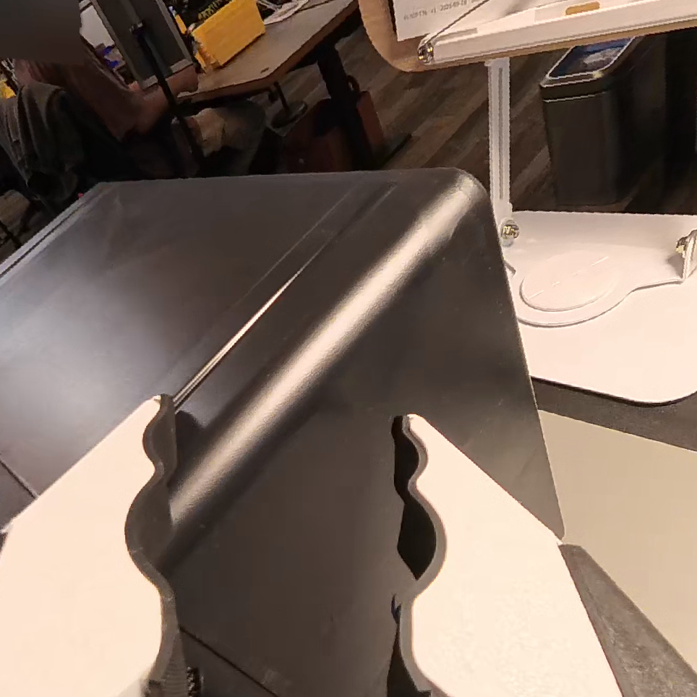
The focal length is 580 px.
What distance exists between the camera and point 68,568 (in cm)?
7.7

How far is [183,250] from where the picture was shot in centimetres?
22.7

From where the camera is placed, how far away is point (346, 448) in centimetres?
16.0

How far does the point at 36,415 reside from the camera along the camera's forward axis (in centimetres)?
18.0

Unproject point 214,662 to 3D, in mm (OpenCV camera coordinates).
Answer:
(-36, 83, 138)

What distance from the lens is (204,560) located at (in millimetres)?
129

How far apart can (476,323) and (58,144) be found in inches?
88.24

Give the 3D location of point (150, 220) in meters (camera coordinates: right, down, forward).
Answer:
(-0.089, -0.053, 0.264)

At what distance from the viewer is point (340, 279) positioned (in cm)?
16.8

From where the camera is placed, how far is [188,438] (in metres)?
0.140

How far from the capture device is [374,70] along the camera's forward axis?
3996 mm

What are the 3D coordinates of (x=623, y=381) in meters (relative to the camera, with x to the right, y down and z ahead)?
(0.163, 0.024, 0.373)

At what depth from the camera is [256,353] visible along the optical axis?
15.7 centimetres
